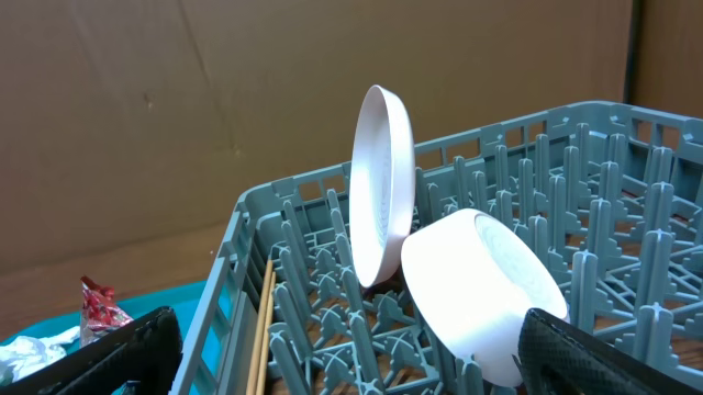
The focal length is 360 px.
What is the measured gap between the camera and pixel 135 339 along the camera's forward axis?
7.6 centimetres

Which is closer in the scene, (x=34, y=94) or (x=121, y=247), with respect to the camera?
(x=34, y=94)

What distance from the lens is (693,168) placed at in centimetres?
35.8

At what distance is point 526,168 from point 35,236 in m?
0.803

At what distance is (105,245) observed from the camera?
2.128 ft

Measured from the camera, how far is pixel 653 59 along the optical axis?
0.521m

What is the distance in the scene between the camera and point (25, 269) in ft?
2.138

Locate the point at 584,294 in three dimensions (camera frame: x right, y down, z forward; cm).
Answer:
(15.7, 6.5, 23.4)

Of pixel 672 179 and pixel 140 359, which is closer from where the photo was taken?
pixel 140 359

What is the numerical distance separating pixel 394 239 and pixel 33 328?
1.577 ft

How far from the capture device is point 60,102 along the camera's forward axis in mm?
538

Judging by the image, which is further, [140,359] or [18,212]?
[18,212]

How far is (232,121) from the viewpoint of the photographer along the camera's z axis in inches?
22.27

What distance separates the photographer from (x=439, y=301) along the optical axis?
204 mm

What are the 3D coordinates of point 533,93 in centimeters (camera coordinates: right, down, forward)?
(29.7, -16.5, 56.9)

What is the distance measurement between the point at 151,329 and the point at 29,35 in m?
0.633

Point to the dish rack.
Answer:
(288, 195)

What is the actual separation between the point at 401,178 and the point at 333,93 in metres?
0.347
